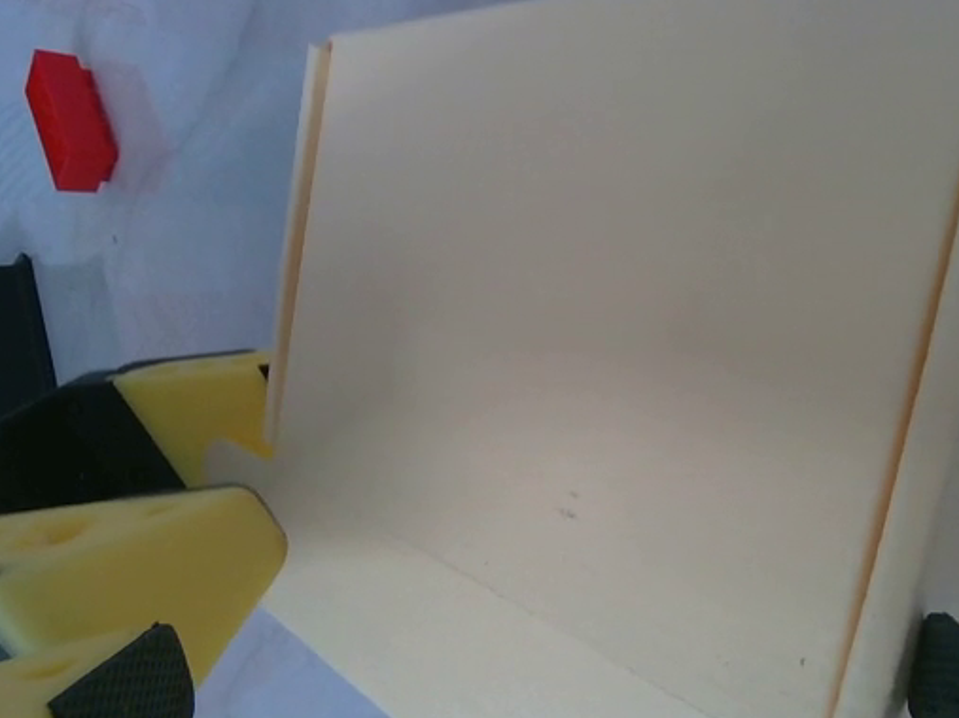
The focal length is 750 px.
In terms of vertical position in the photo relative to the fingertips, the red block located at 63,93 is further up.
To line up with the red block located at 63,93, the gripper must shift left.
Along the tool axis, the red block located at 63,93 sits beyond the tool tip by 326 millimeters.
